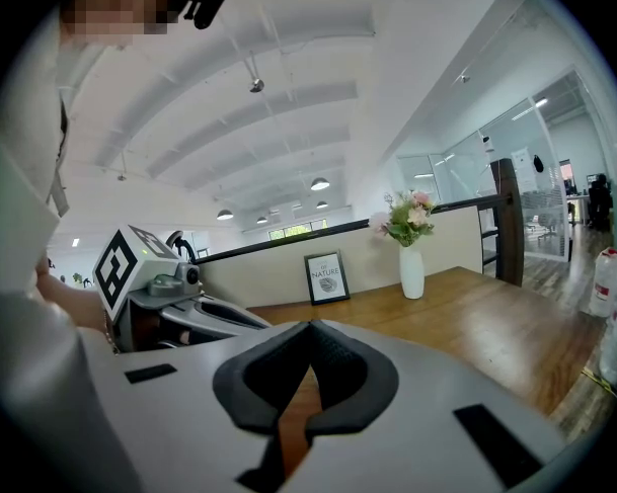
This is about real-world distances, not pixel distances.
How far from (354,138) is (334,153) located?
3.097 ft

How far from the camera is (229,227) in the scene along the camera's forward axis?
5468 mm

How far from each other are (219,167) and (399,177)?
4.59 m

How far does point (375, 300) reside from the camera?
497 mm

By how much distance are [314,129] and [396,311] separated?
158.37 inches

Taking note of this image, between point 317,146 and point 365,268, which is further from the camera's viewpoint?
point 317,146

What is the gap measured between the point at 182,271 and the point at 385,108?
2.87 m

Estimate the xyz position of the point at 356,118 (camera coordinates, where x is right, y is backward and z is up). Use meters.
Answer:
(1.022, -2.665, 2.788)

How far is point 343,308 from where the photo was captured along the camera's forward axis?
0.50m

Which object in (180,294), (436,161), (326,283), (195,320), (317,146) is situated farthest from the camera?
(317,146)

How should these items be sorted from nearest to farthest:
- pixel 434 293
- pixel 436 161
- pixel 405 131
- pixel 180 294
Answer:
pixel 180 294 → pixel 434 293 → pixel 405 131 → pixel 436 161

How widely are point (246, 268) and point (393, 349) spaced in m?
0.71

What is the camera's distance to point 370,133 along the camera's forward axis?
7.861 feet

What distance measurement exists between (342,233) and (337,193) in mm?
4966

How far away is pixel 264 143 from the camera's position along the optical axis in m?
3.27

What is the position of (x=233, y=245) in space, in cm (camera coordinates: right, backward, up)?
(-277.6, -536.3, 3.3)

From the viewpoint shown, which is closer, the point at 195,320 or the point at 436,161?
the point at 195,320

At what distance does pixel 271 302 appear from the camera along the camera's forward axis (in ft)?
2.18

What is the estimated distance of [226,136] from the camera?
2.71 m

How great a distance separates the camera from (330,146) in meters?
3.73

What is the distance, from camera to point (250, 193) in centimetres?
514.9

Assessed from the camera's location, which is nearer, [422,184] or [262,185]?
[422,184]

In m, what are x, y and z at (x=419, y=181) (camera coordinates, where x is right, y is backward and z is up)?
(2.524, -2.843, 1.473)
